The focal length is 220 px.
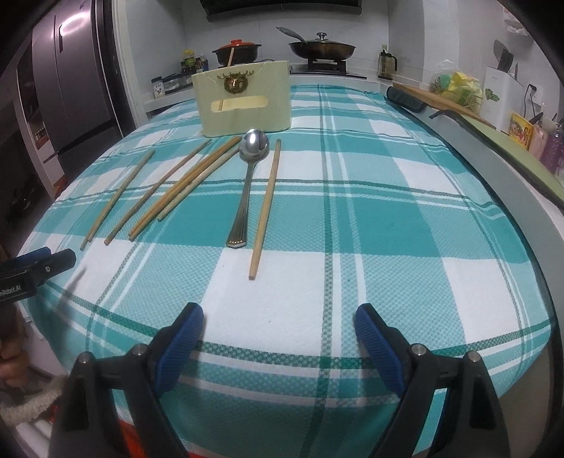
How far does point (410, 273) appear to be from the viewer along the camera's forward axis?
0.134m

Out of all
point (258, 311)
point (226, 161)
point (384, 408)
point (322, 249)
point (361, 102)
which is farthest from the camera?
point (361, 102)

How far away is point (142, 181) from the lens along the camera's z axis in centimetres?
26.1

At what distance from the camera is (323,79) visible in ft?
2.031

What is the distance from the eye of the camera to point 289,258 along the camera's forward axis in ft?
0.500

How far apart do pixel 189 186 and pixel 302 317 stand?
0.617 ft

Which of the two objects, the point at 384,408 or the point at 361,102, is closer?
the point at 384,408

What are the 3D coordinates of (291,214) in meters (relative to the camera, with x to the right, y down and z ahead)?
(0.011, -0.025, 0.185)

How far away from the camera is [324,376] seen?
0.312ft

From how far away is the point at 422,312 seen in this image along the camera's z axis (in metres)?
0.112

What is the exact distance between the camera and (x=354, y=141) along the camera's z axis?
0.290 metres

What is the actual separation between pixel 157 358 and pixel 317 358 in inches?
3.10

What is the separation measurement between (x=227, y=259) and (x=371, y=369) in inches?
4.73

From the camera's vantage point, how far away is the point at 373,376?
9.1cm

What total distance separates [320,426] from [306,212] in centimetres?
16.0

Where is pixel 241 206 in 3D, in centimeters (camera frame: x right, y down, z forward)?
(-3.4, -3.4, 19.6)

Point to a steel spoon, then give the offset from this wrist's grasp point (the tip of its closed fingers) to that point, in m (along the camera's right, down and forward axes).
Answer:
(249,183), offset (-0.032, -0.100, 0.093)

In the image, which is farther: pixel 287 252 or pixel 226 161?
pixel 226 161
